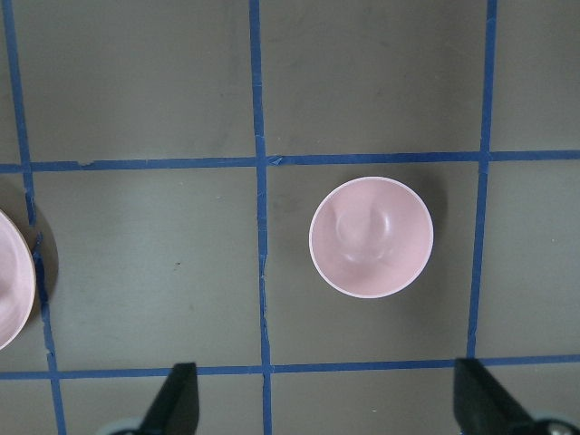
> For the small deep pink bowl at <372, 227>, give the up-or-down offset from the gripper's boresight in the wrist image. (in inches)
Up 0.7 inches
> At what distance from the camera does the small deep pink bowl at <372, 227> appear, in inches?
Around 17.7 inches
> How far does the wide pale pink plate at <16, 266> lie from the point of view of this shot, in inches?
Around 17.6 inches
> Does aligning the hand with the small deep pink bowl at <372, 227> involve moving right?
Yes
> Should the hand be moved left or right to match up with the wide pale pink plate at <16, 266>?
Left
